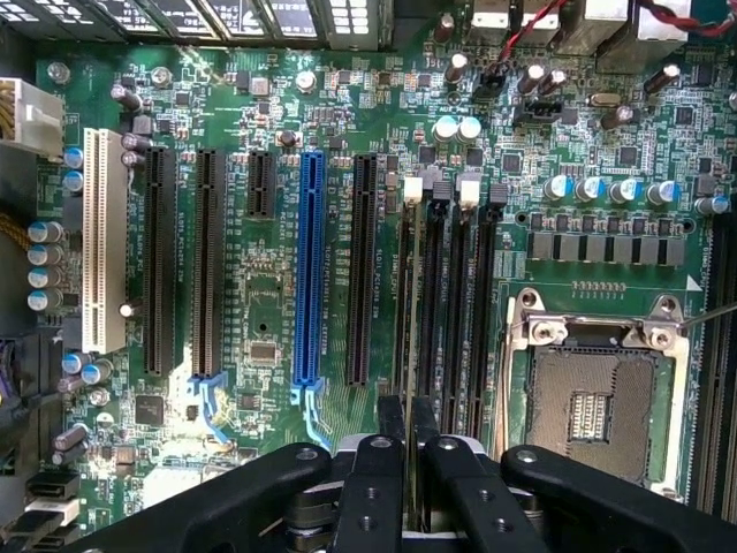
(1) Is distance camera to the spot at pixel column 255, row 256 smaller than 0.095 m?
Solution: nope
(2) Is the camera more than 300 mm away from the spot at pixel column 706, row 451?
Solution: nope
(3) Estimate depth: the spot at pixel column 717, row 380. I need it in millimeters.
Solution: The spot at pixel column 717, row 380 is at a depth of 178 mm.
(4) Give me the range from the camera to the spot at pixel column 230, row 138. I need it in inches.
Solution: The spot at pixel column 230, row 138 appears at a camera distance of 7.1 in.
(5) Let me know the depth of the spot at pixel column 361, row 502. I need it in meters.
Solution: The distance between the lens and the spot at pixel column 361, row 502 is 0.082 m.
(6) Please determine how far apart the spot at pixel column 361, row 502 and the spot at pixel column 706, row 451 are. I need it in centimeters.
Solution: The actual distance between the spot at pixel column 361, row 502 and the spot at pixel column 706, row 451 is close to 17.2 cm.
